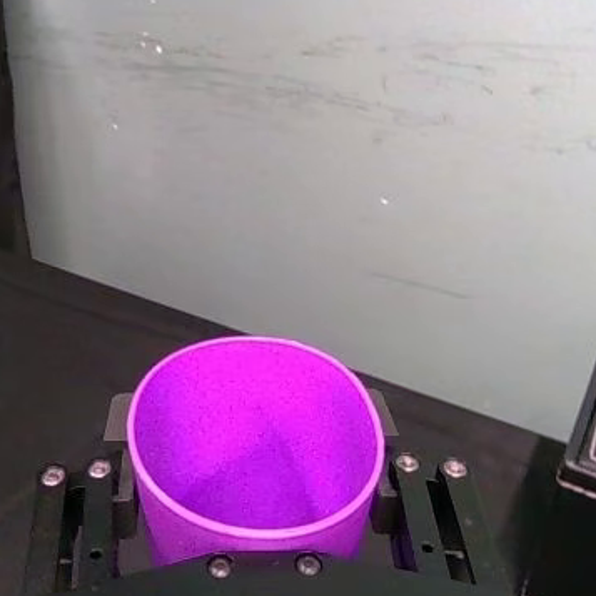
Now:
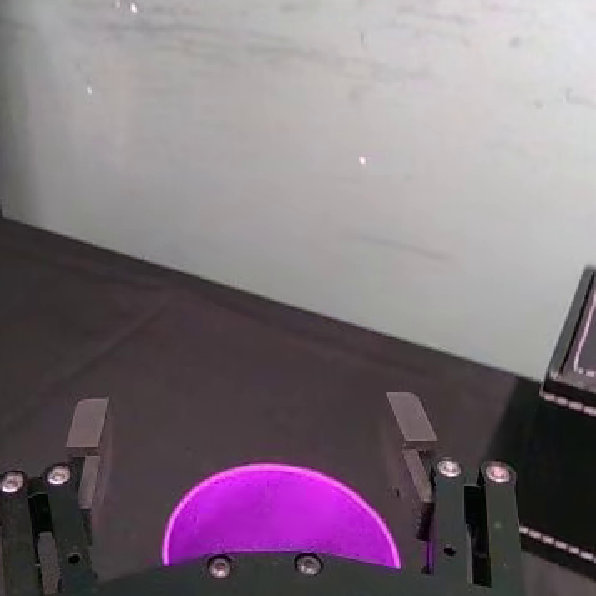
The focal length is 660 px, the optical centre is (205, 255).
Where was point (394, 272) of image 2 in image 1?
[417, 311]
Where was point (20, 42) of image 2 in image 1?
[48, 79]
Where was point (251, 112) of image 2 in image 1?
[274, 152]
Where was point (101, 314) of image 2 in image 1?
[129, 366]
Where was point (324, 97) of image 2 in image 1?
[346, 139]
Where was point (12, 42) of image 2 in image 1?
[40, 79]
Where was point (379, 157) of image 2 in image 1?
[401, 199]
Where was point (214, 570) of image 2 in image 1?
on the gripper
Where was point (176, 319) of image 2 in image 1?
hidden
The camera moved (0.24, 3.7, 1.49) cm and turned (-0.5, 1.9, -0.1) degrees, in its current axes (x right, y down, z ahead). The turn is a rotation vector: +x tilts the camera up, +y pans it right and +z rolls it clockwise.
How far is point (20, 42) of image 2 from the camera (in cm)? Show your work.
Same point in image 1: (48, 79)
Lens distortion: small
Corrected for the turn = (48, 79) rotated by (0.5, -1.9, 0.1) degrees = (25, 71)
Shift in y = 71 - 42 = 29 px
Pixels from centre = 71 - 255 = -184 px
Depth = (focal length * move down - pixels from centre * move ahead) / shift = (660 * 3.7 - (-184) * 1.49) / 29 = (2442 - (-274.16)) / 29 = 2716.16 / 29 = 93.7 cm
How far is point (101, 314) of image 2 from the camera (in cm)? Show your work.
Same point in image 1: (129, 366)
Lens distortion: small
Corrected for the turn = (129, 366) rotated by (0.5, -1.9, 0.1) degrees = (107, 360)
Shift in y = 360 - 314 = 46 px
Pixels from centre = 360 - 255 = 105 px
Depth = (focal length * move down - pixels from centre * move ahead) / shift = (660 * 3.7 - 105 * 1.49) / 46 = (2442 - 156.45) / 46 = 2285.55 / 46 = 49.7 cm
